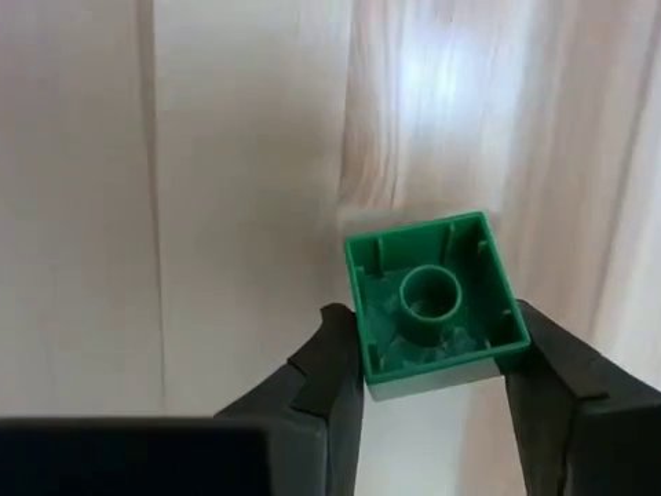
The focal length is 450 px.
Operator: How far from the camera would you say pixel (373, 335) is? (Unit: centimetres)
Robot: I'd say 9.3 cm.
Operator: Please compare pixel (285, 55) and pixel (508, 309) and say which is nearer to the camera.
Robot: It looks like pixel (508, 309) is nearer.
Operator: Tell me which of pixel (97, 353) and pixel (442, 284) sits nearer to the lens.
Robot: Should be pixel (442, 284).
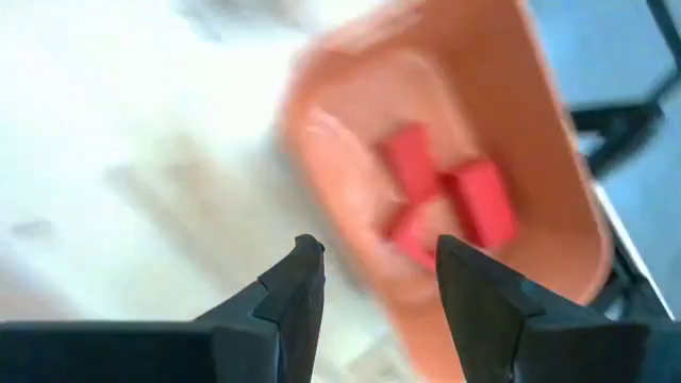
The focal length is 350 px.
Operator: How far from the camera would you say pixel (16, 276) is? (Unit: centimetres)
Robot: I'd say 20.3 cm.
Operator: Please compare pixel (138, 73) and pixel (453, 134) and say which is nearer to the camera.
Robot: It looks like pixel (138, 73) is nearer.
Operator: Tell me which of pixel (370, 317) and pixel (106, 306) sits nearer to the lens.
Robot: Should be pixel (106, 306).
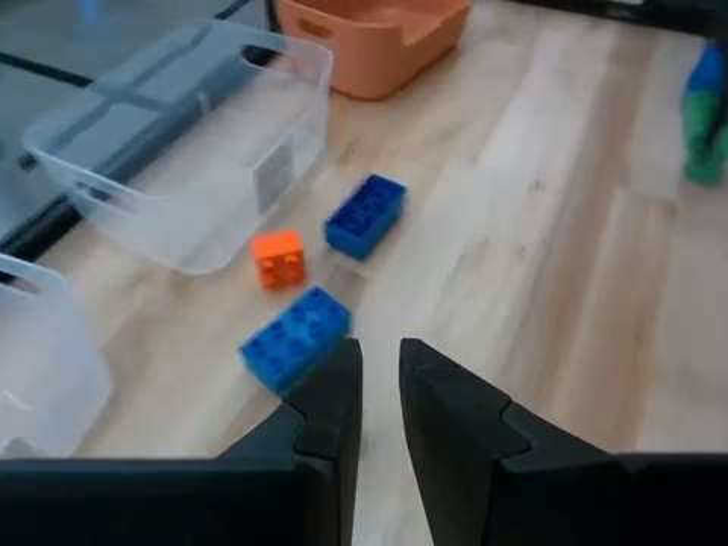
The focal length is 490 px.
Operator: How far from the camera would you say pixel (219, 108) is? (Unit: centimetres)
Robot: I'd say 46.0 cm.
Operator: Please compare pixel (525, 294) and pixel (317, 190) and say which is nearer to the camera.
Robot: It looks like pixel (525, 294) is nearer.
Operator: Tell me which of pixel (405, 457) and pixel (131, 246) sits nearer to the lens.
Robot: Should be pixel (405, 457).
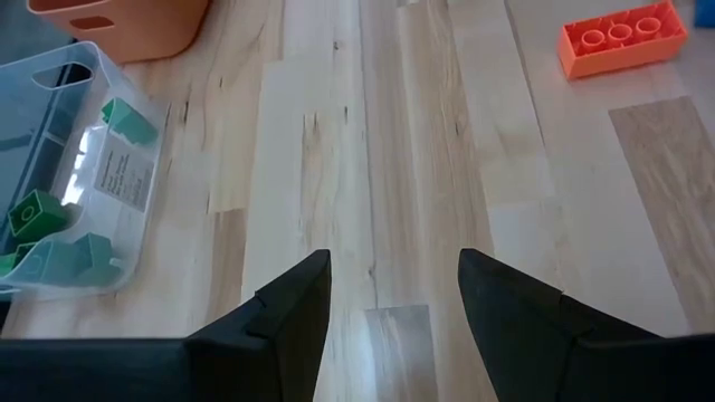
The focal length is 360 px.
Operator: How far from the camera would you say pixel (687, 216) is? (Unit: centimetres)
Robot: I'd say 20.4 cm.
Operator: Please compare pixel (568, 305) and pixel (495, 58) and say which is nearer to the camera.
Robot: It looks like pixel (568, 305) is nearer.
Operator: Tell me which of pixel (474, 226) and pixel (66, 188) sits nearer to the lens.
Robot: Should be pixel (474, 226).
